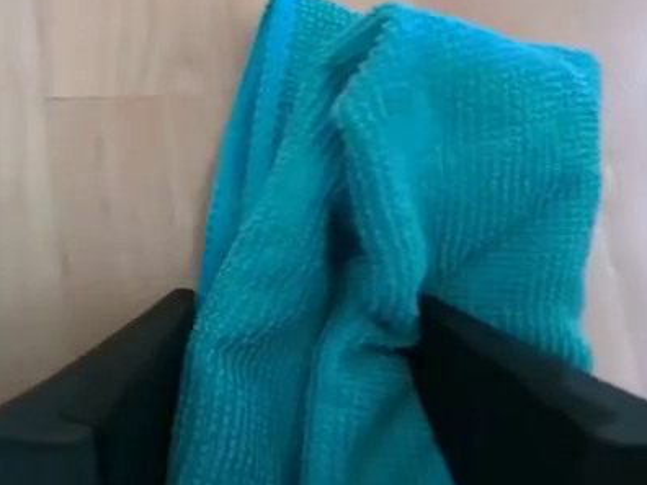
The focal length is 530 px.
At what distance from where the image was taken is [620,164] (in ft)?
0.464

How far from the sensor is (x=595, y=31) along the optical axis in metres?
0.143

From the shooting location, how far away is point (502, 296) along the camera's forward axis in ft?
0.334

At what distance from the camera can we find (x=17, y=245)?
0.086 m

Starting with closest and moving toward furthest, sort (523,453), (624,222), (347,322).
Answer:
(523,453)
(347,322)
(624,222)

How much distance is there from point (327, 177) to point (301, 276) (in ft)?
0.060

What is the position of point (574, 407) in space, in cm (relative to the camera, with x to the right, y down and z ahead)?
(3.0, 2.0, 6.9)

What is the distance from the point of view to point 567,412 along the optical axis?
2.66 inches

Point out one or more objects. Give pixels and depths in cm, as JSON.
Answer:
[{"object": "turquoise towel", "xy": [356, 348], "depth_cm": 9.5}]

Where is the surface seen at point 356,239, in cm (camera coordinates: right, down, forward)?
(0.6, -0.1, 9.7)

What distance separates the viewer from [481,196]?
10.2 cm

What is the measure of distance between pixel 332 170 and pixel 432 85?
24mm

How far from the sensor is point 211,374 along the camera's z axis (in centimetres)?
8.4

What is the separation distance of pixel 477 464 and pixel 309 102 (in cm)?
6.6

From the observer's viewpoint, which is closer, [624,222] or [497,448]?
[497,448]

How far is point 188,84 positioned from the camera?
101 millimetres

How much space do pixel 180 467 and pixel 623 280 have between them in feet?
0.368

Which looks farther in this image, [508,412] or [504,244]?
[504,244]
